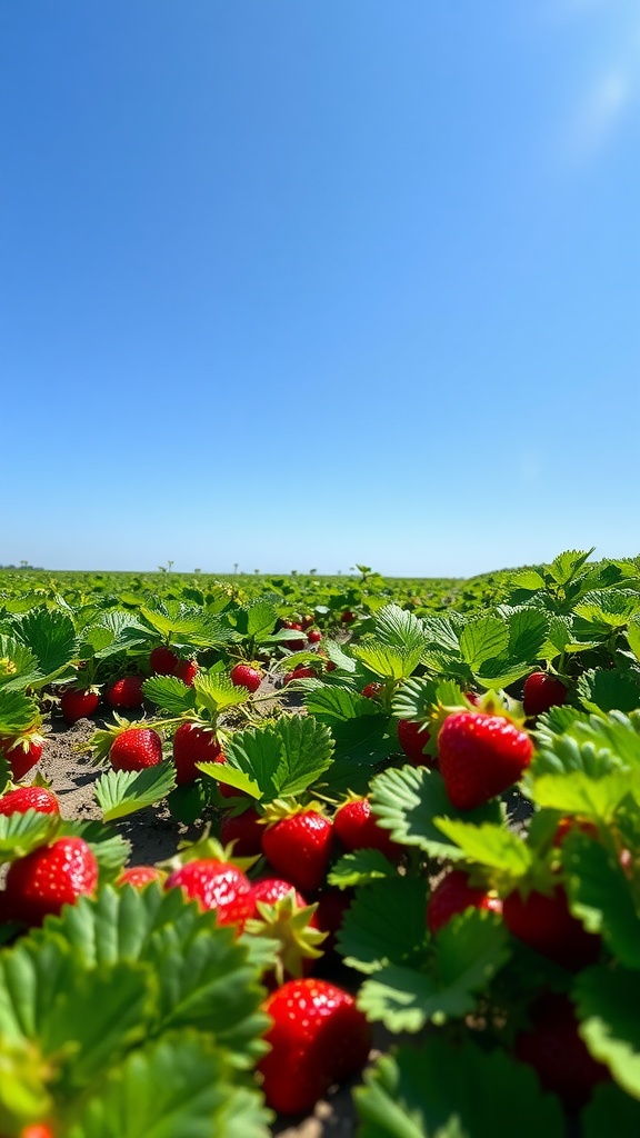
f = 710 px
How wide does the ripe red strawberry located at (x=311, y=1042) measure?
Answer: approximately 2.9 cm
